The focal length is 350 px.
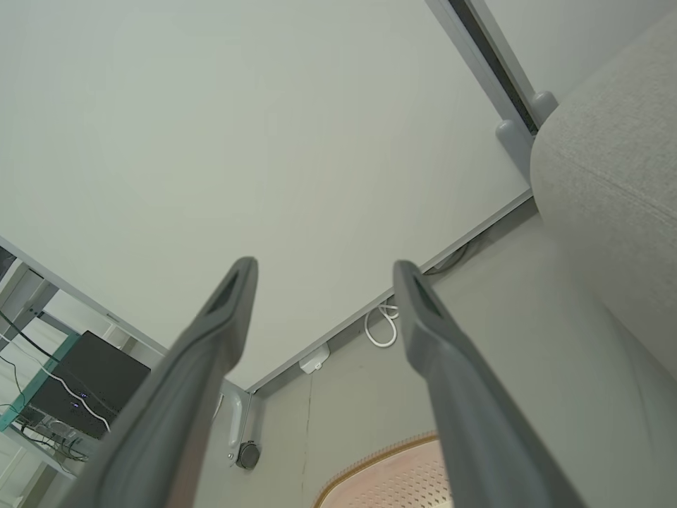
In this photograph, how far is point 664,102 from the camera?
0.875ft

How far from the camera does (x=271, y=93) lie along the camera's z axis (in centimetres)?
62.3

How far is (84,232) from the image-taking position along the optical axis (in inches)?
29.19

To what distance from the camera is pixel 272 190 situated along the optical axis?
71.6 centimetres

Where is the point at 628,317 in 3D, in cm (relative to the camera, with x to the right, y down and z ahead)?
(28.9, 6.3, 34.2)

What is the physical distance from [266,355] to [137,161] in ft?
1.913

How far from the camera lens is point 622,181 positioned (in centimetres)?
27.3

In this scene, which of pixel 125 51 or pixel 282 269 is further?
pixel 282 269

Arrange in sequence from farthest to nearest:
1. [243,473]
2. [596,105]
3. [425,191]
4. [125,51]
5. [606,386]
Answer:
[243,473]
[425,191]
[125,51]
[606,386]
[596,105]

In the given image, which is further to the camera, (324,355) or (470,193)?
(324,355)

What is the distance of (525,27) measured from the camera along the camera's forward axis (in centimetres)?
59.3

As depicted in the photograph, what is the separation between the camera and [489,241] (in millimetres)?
841

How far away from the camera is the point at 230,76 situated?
605 mm

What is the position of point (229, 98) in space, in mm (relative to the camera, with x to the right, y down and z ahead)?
(-201, -286, 623)

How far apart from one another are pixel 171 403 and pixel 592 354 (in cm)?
63.6

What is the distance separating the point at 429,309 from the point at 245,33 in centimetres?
65.0

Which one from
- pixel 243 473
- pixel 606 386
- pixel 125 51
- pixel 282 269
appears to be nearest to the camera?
pixel 606 386

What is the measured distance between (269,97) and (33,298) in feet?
3.247

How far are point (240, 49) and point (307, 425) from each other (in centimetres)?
83.5

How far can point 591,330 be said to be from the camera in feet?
1.806

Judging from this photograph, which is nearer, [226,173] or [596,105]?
[596,105]

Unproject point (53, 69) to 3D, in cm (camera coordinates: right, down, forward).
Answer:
(-50.9, -33.0, 57.7)

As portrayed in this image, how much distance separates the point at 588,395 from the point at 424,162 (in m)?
0.480
